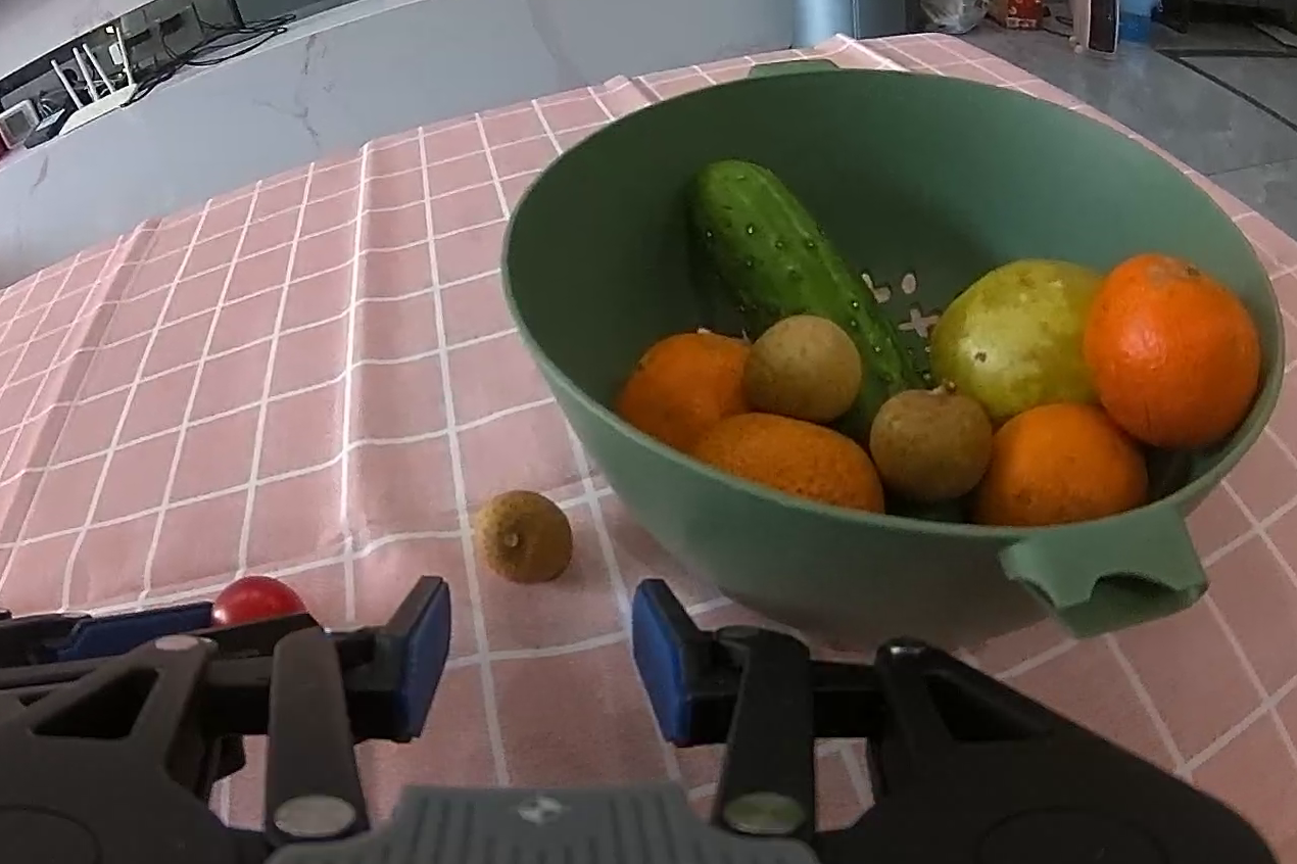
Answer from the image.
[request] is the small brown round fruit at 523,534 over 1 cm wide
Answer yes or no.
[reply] yes
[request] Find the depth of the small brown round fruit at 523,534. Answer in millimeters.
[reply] about 190 mm
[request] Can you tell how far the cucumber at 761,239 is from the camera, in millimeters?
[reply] about 200 mm
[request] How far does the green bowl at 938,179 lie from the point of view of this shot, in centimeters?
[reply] about 22.4 cm
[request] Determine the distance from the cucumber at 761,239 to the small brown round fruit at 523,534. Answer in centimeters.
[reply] about 10.2 cm
